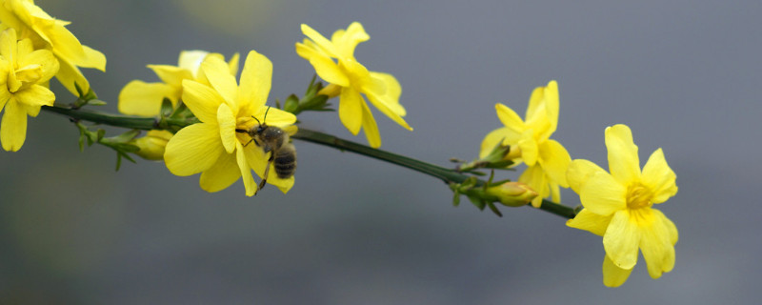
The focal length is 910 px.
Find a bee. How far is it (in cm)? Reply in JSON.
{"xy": [273, 147], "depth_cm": 18.2}
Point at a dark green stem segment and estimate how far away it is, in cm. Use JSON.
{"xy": [301, 136], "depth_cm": 19.1}
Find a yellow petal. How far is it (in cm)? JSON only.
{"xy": [658, 245], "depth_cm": 18.6}
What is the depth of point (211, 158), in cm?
16.6
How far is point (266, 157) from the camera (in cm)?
18.0
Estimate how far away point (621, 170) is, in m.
0.185
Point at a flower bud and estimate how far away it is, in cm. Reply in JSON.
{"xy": [512, 193], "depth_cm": 18.7}
